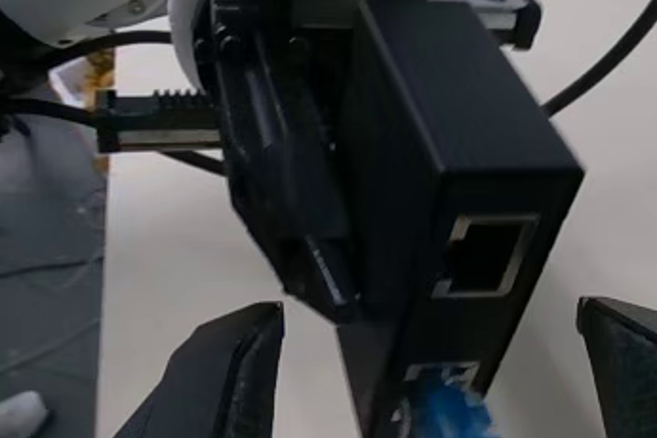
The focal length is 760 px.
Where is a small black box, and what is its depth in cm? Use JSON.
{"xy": [461, 172], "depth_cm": 8.8}
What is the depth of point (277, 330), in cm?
10.4
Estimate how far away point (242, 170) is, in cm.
13.1
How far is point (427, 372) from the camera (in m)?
0.114
